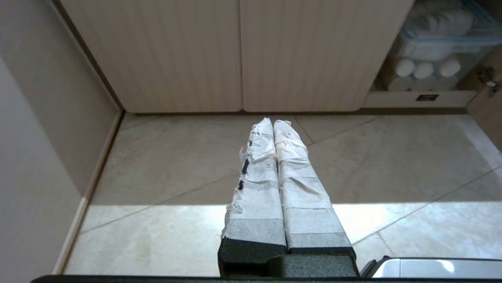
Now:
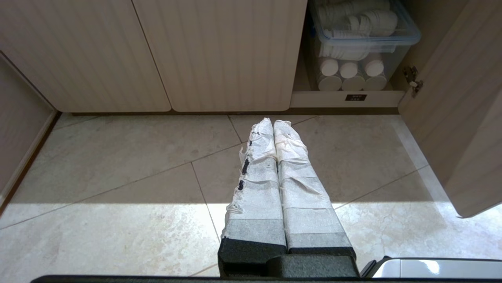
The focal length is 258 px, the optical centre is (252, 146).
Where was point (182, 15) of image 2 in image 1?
[285, 14]
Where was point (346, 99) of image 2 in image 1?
[418, 99]
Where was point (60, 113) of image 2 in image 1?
[124, 113]
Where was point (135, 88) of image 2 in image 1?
[213, 88]
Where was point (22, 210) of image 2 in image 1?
[105, 212]
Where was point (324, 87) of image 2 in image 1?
[393, 87]
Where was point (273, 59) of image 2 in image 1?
[361, 59]
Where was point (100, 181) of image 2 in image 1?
[178, 182]
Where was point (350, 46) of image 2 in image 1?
[434, 47]
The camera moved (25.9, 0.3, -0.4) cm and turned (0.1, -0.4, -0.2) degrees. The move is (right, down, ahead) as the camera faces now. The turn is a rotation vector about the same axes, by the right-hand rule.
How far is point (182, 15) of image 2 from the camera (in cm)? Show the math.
In image 1: (285, 14)
Lens distortion: small
With the camera's turn undone = (285, 14) rotated by (-0.1, 0.4, 0.2) degrees = (287, 15)
Parallax in x = 287 - 182 = 105 px
Pixels from centre = 287 - 252 = 35 px
Depth = (focal length * move right - pixels from centre * move ahead) / parallax = (258 * 25.9 - 35 * (-0.4)) / 105 = (6682.2 - (-14)) / 105 = 6696.2 / 105 = 63.8 cm
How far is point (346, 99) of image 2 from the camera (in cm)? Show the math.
In image 1: (418, 99)
Lens distortion: small
With the camera's turn undone = (418, 99) rotated by (-0.1, 0.4, 0.2) degrees = (421, 100)
Parallax in x = 421 - 346 = 75 px
Pixels from centre = 421 - 252 = 169 px
Depth = (focal length * move right - pixels from centre * move ahead) / parallax = (258 * 25.9 - 169 * (-0.4)) / 75 = (6682.2 - (-67.6)) / 75 = 6749.8 / 75 = 90.0 cm
